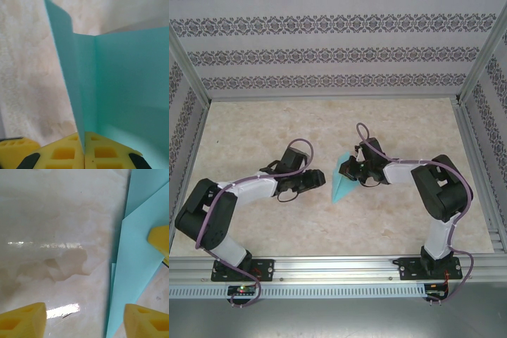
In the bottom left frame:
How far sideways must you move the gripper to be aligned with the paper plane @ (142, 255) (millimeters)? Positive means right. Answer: +60
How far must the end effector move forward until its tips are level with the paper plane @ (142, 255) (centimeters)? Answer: 6.9
